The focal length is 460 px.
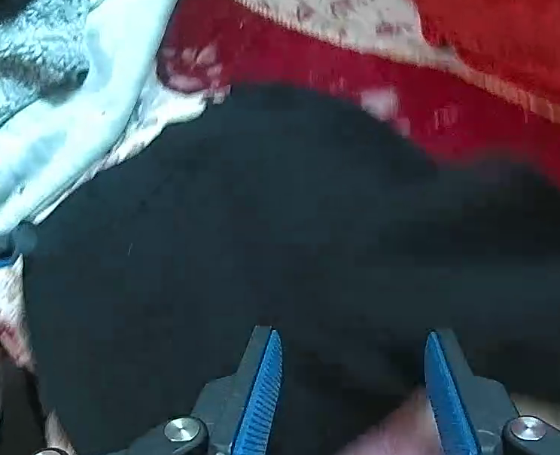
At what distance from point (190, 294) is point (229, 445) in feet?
0.520

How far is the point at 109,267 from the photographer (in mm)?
272

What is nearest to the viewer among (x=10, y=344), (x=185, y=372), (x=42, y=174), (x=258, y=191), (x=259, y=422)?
(x=259, y=422)

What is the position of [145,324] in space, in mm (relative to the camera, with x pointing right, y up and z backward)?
(-71, -50, -232)

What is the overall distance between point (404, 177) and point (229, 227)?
9.6cm

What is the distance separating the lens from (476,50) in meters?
0.335

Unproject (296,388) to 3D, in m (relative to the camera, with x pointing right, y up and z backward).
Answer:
(0.005, -0.066, -0.182)

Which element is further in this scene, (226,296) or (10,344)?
(10,344)

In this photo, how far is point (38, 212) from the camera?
0.429 meters

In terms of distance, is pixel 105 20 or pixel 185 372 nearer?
pixel 185 372

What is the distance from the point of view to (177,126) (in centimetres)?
35.6

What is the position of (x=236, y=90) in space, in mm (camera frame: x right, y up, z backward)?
(-37, 110, -364)

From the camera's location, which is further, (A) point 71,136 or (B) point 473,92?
(A) point 71,136

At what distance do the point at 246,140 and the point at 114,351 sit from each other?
15.1 cm

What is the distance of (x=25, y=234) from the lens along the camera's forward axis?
0.965ft

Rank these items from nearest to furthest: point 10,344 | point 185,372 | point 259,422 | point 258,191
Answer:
point 259,422 → point 185,372 → point 258,191 → point 10,344

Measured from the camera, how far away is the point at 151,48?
0.471 meters

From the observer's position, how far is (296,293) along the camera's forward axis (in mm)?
200

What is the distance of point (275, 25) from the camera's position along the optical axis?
467 mm

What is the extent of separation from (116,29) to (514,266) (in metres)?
0.478

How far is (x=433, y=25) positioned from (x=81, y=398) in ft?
1.391

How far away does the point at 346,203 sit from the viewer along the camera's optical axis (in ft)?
0.749

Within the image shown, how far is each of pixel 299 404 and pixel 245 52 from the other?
0.390m
